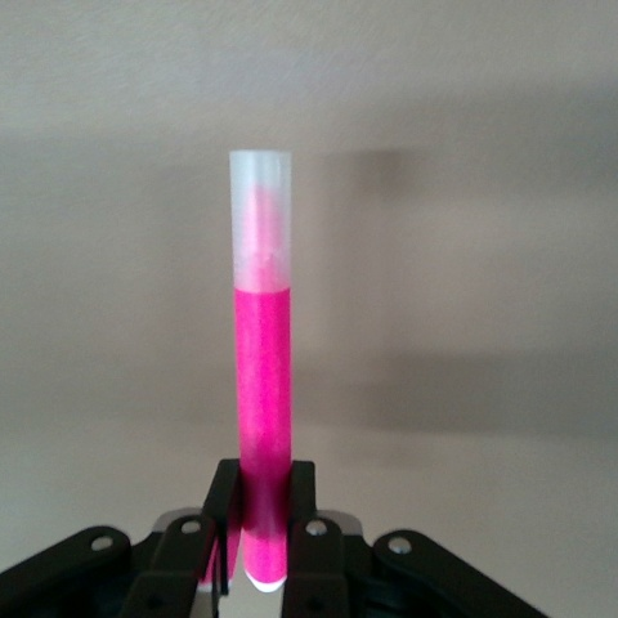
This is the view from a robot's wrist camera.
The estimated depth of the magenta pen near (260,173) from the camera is 12 cm.
